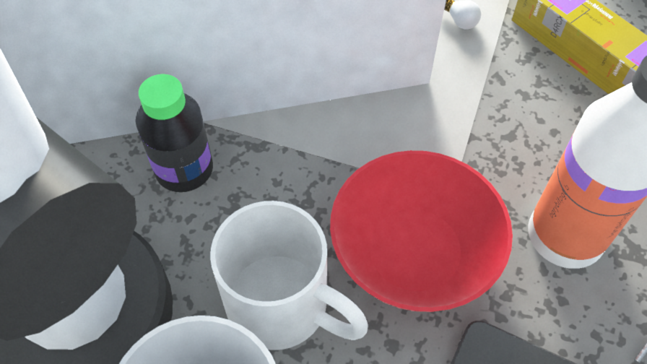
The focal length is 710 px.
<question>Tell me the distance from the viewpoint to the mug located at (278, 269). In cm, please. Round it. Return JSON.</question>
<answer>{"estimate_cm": 52}</answer>
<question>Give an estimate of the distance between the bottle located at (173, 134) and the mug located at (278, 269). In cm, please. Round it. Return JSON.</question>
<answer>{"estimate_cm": 12}</answer>
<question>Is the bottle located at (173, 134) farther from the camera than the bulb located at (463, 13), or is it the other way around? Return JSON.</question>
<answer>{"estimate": "bulb"}</answer>
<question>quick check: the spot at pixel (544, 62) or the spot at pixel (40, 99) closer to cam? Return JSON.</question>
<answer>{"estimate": "spot at pixel (40, 99)"}</answer>
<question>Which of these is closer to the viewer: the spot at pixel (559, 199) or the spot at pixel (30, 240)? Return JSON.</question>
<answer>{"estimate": "spot at pixel (30, 240)"}</answer>
